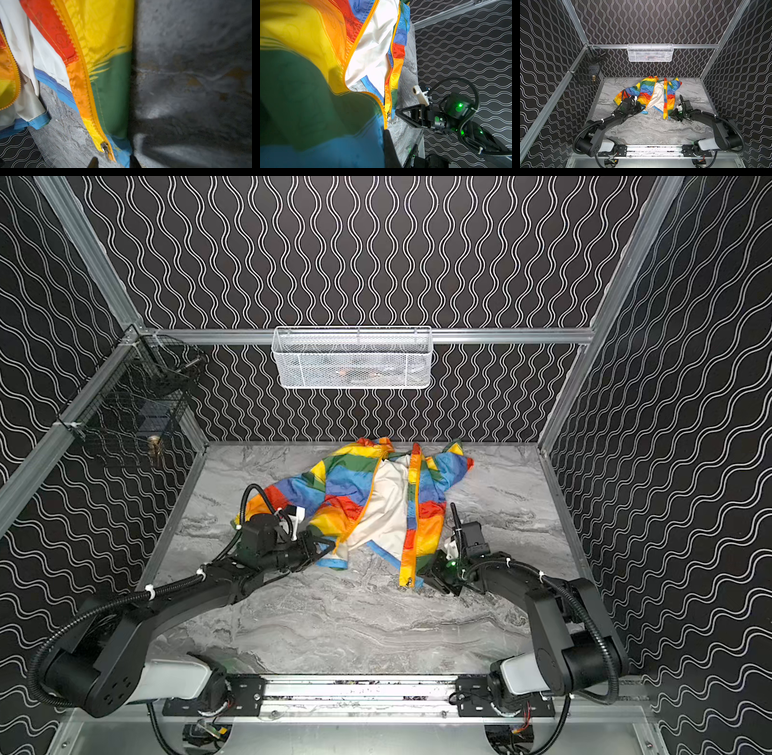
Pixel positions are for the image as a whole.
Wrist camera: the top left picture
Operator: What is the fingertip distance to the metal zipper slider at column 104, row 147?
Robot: approximately 1.7 centimeters
